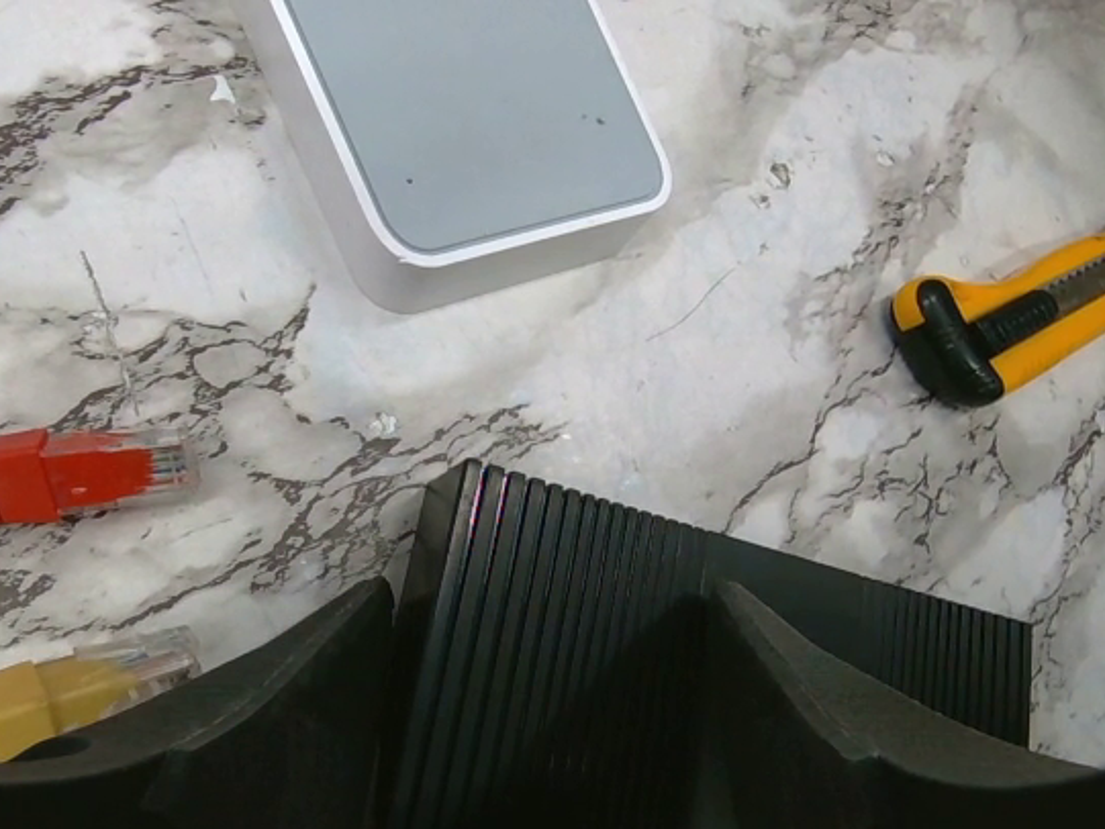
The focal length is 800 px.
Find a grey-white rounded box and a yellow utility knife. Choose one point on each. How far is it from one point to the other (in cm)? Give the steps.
Grey-white rounded box: pixel (464, 123), depth ≈ 15.6 cm
Yellow utility knife: pixel (1038, 307), depth ≈ 22.0 cm
Offset across the image ≈ 15.1 cm
Depth offset = 22.0 − 15.6 = 6.4 cm
Total distance = √(offset across the image² + depth offset²) = √(15.1² + 6.4²) = 16.4 cm
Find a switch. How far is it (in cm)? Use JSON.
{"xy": [579, 676], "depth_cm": 13.7}
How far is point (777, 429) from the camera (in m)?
0.201
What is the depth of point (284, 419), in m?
0.153
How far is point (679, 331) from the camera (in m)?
0.194
